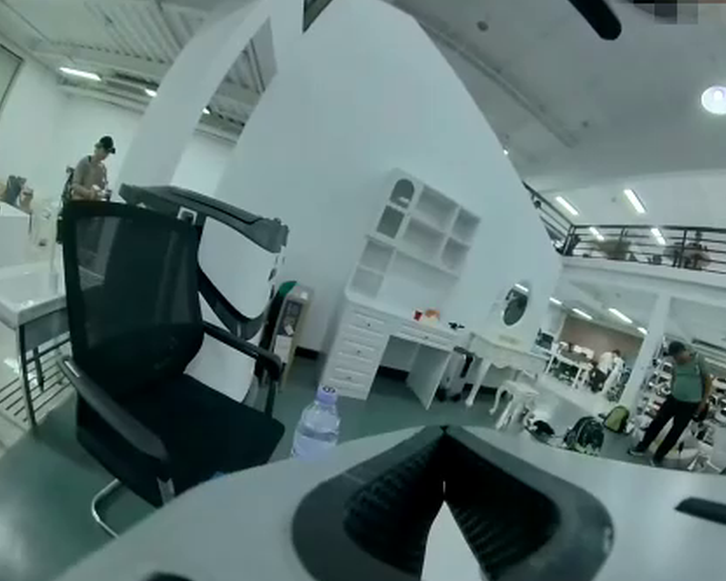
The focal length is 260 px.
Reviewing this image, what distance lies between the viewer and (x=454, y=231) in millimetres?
2362

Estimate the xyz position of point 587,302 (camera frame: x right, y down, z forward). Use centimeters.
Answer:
(494.0, 25.8, 447.4)

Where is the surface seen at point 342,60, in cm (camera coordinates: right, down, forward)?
(-31.1, -210.6, 204.4)

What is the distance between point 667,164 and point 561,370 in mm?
5490

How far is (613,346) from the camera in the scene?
14.155ft

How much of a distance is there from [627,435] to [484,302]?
315.1 centimetres

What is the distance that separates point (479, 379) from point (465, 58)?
6261 millimetres

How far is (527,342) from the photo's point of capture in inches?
114.90

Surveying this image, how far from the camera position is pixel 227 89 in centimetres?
300.6

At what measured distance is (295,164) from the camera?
2.172m

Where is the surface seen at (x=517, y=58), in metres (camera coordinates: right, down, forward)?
(2.695, -4.730, 3.604)

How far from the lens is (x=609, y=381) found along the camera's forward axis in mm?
3882

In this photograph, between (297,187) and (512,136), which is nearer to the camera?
(297,187)

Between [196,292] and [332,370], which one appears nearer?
[196,292]

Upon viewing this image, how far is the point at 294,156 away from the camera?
2.157m

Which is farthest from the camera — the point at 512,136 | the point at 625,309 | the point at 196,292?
the point at 512,136

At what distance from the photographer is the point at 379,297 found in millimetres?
2314

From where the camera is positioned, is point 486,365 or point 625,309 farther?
point 625,309

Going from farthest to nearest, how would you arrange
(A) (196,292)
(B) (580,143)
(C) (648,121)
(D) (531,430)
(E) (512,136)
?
(E) (512,136)
(B) (580,143)
(C) (648,121)
(D) (531,430)
(A) (196,292)

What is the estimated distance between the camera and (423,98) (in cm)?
219.6

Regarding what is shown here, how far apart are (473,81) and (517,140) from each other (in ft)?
6.531

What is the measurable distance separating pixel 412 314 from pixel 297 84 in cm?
227.4

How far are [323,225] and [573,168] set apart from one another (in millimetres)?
6416
